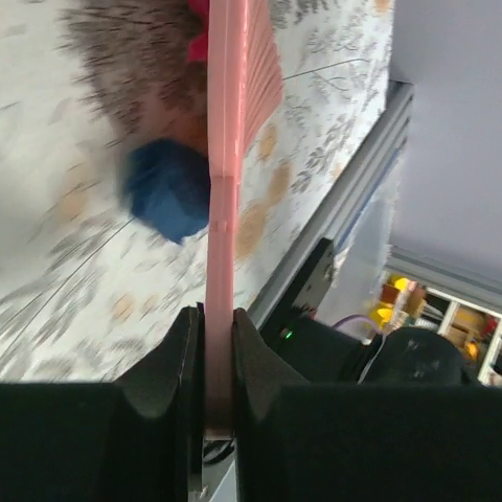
How far is the salmon dustpan beyond where the jaws currently end, along the gripper axis in millimeters? No need to be exact. About 46 millimeters.
How far is the salmon dustpan laterally from where the fingertips are in millimeters? No need to be exact. Right 8 millimeters.
